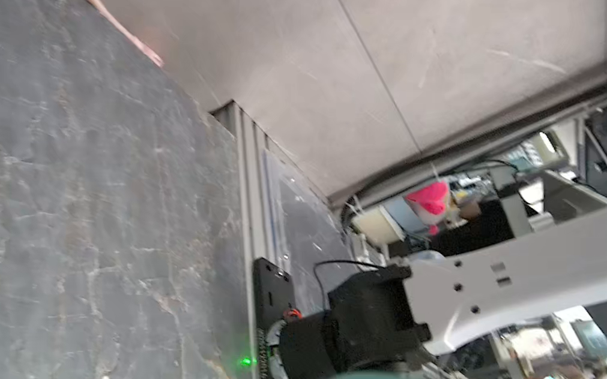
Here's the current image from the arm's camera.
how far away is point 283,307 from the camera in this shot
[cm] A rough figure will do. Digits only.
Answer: 43
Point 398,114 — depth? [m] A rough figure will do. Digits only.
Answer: 0.63
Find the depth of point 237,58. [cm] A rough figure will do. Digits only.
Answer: 51
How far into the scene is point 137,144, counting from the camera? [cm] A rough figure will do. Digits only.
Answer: 34
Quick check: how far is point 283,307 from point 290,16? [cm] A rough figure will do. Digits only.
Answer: 31
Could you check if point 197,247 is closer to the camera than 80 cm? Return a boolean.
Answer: True
